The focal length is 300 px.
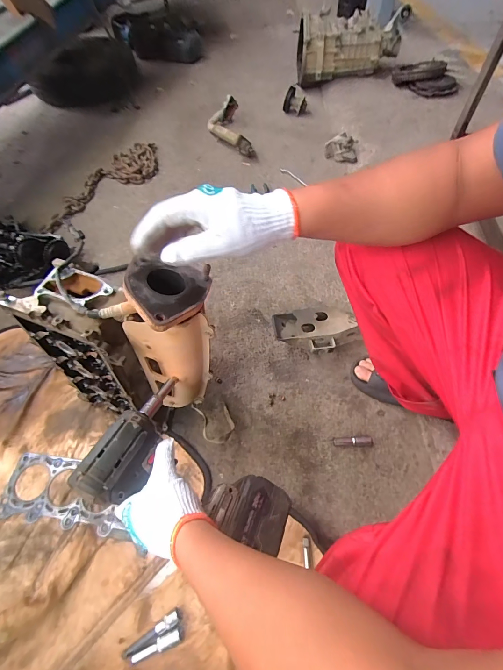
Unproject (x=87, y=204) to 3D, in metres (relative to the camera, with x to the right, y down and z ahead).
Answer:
(-0.637, -0.508, 1.184)

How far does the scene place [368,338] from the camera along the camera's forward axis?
22.40 inches

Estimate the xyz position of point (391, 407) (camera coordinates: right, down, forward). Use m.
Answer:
(0.325, 0.168, 0.710)

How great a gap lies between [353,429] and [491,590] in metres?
0.440

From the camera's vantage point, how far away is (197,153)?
133.3 cm

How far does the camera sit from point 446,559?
27.2cm

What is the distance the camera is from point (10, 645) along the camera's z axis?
481mm

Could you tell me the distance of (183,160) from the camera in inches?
51.70

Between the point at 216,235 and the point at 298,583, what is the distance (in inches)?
12.12

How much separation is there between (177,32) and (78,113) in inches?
39.74

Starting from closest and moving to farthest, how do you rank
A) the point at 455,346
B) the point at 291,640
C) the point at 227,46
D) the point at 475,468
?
the point at 291,640 → the point at 475,468 → the point at 455,346 → the point at 227,46

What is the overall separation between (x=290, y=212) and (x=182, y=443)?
542mm

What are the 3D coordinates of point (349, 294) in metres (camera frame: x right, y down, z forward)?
(0.173, -0.071, 0.538)

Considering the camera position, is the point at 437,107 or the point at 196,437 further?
the point at 437,107

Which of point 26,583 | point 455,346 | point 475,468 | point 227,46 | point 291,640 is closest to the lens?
point 291,640

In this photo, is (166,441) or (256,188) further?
(256,188)

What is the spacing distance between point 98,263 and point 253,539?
3.149ft

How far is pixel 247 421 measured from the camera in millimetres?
702

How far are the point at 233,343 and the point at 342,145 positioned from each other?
3.207ft

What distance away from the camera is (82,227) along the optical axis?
109.6 cm

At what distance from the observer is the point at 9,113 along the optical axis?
1527 mm

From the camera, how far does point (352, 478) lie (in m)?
0.633

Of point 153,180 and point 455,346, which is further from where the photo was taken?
point 153,180
